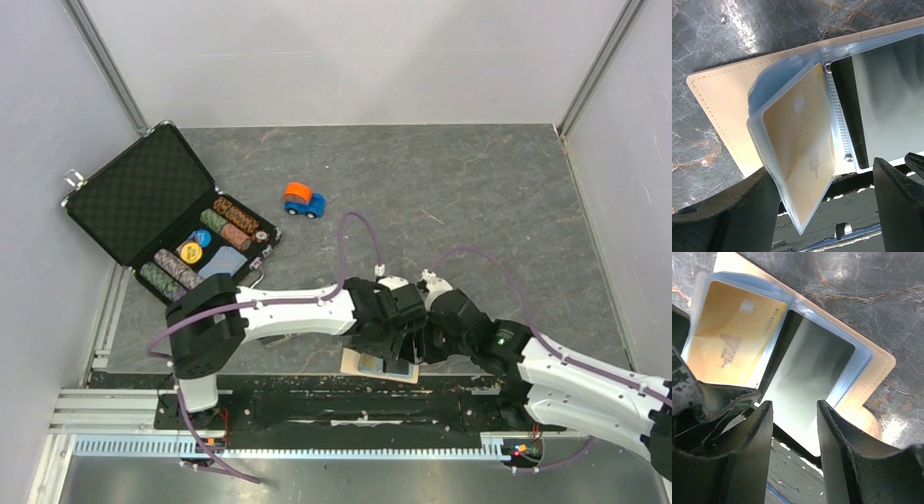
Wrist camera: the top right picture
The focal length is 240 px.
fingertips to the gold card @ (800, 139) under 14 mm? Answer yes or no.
no
